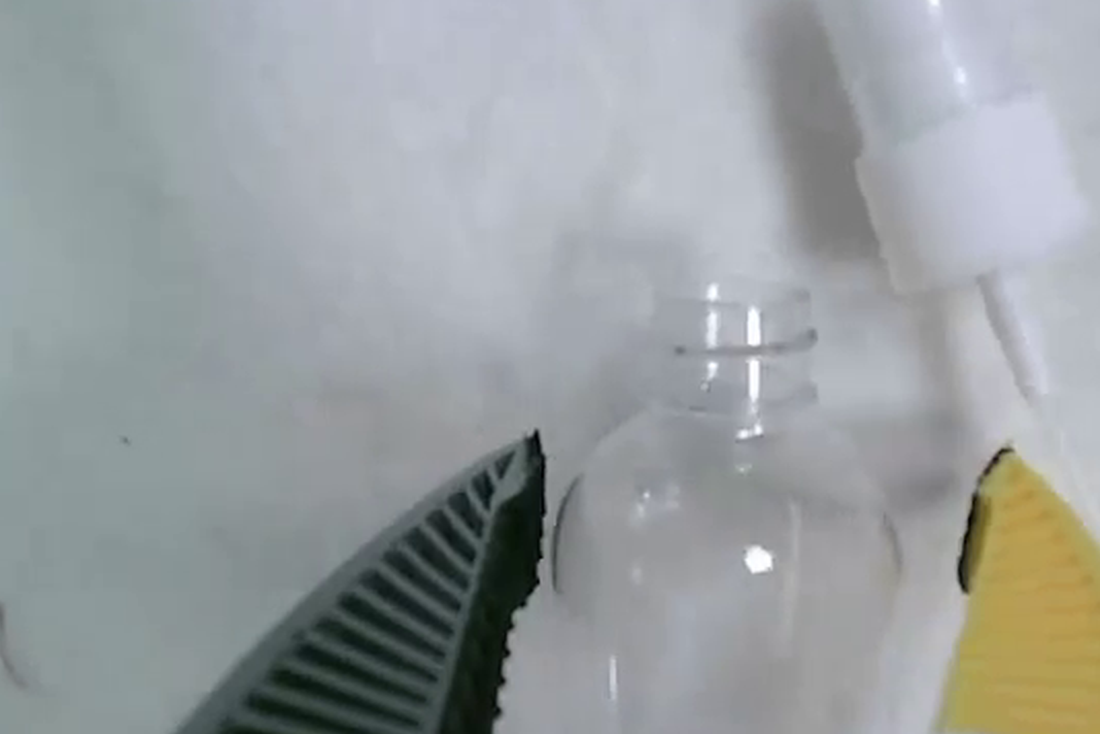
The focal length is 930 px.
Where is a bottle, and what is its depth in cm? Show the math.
Position in the image: (726, 549)
Edge pixels: (561, 600), (885, 520)
Span in pixels = √((885 - 561)² + (600 - 520)²) = 334 px
True span ≈ 4.9 cm
Depth = focal length · true span / span in pixels = 930 · 4.9 / 334 = 13.6 cm
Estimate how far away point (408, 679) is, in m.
0.087
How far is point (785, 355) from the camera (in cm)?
13.0
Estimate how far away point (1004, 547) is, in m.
0.104
